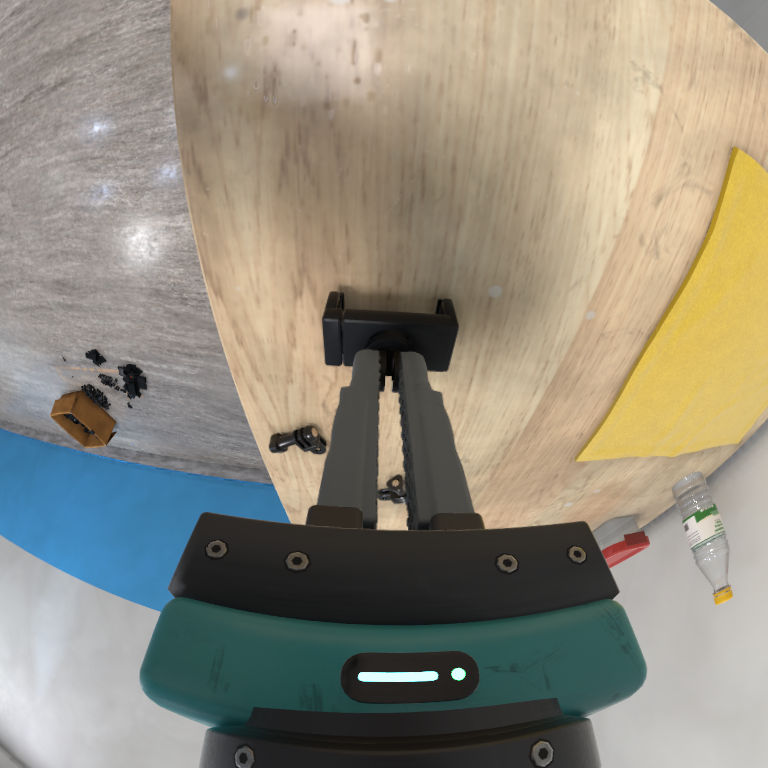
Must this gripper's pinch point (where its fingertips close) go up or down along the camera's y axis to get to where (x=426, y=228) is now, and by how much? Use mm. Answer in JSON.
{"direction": "up", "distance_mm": 72}

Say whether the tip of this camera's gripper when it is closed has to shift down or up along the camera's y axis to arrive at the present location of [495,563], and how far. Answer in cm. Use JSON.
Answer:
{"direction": "down", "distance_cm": 4.0}

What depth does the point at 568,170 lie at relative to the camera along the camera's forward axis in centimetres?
13.7

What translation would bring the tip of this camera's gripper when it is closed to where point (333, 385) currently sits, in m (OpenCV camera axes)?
(-0.040, 0.009, 0.087)

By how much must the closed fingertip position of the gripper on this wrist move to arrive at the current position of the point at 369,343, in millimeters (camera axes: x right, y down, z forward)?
(-9, -11, -2)

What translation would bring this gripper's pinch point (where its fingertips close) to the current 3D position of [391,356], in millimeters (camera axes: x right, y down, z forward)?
(1, -5, -2)

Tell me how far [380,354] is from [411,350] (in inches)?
0.63

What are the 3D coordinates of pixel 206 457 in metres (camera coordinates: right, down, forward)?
(-1.173, 0.486, 2.069)

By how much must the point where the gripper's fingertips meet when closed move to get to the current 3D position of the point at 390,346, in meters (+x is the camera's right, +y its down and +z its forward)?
(0.001, -0.009, -0.004)

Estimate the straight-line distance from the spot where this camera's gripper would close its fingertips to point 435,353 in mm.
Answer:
28

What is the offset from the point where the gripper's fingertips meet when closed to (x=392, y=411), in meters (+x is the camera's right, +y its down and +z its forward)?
(0.004, 0.030, 0.108)

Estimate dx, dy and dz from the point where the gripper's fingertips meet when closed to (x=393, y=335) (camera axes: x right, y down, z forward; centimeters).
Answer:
(0.2, -1.5, -0.4)

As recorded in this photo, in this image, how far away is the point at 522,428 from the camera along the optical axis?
0.956ft

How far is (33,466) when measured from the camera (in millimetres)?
1811

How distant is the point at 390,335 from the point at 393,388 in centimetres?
2.6

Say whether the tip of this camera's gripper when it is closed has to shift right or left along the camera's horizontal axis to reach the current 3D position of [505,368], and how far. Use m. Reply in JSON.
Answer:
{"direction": "right", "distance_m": 0.085}

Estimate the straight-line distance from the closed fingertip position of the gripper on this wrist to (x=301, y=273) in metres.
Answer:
0.08

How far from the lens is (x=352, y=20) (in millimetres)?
90

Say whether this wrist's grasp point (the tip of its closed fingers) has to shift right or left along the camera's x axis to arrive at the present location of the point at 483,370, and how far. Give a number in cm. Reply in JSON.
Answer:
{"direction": "right", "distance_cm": 6.8}
